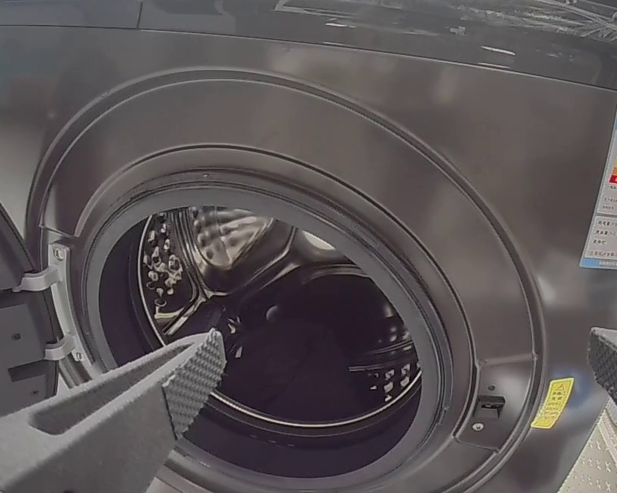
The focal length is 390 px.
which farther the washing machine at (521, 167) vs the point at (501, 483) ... the point at (501, 483)
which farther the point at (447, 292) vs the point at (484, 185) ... the point at (447, 292)
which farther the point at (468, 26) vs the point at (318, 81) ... the point at (318, 81)
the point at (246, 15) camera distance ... 8.2 inches
